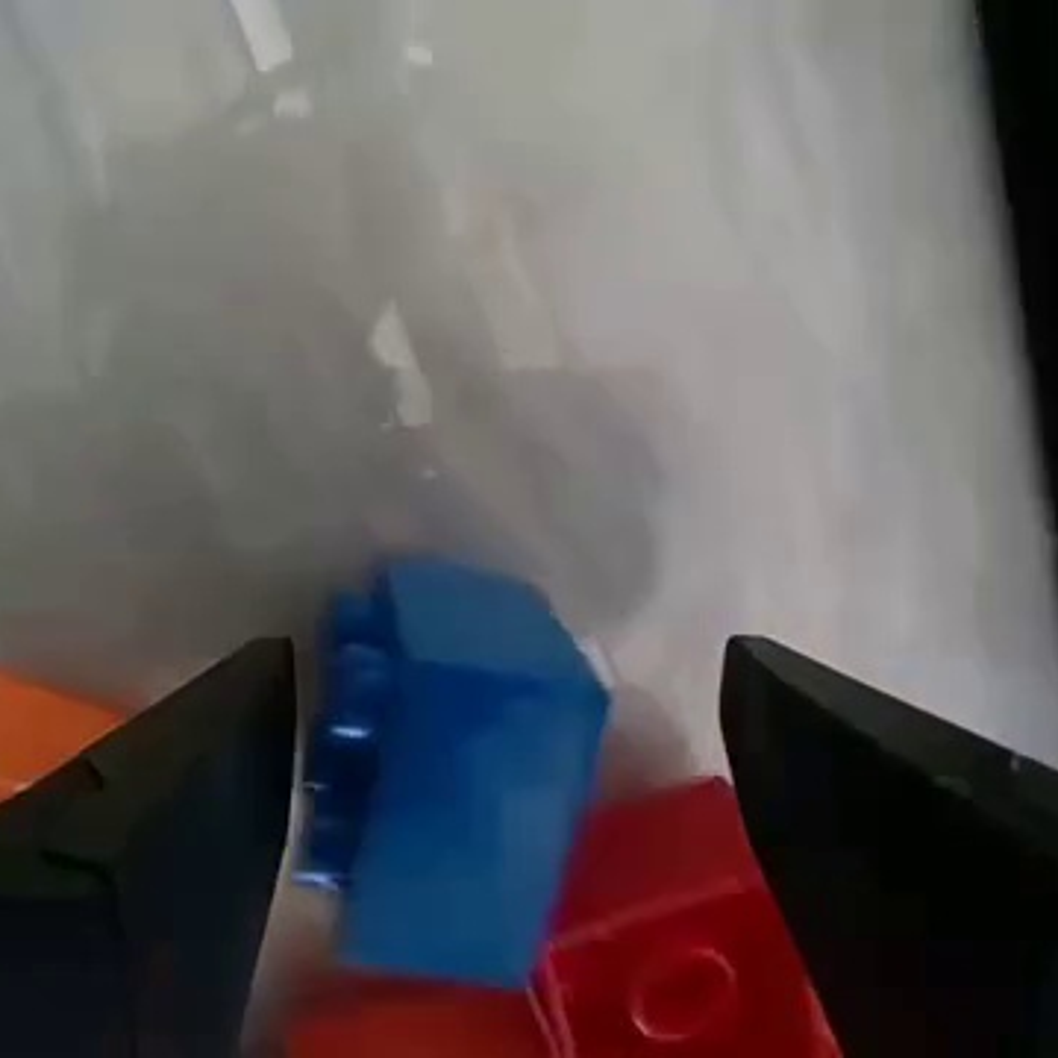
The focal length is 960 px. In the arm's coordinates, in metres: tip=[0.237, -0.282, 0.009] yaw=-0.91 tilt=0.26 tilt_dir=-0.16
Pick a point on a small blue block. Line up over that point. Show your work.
Small blue block: at (462, 695)
Going straight down, the gripper lands at: (501, 690)
Error right in the image ≈ -0.009 m
Error up in the image ≈ 0.007 m
Image right, in the arm's axes = (cos(yaw), sin(yaw)) = (cos(-0.91), sin(-0.91)) = (0.614, -0.790)
Image up, in the arm's axes = (-sin(yaw), cos(yaw)) = (0.790, 0.614)
Move = error right * image right + error up * image up = -0.009 * (0.614, -0.790) + 0.007 * (0.790, 0.614) = (0.000, 0.011) m
Goal = tip + move = (0.237, -0.282) + (0.000, 0.011) = (0.237, -0.271) m
Distance to move = sqrt(0.000^2 + 0.011^2) = 0.011 m
Already lined up (within 0.02 m)? 0.011 < 0.02, so yes
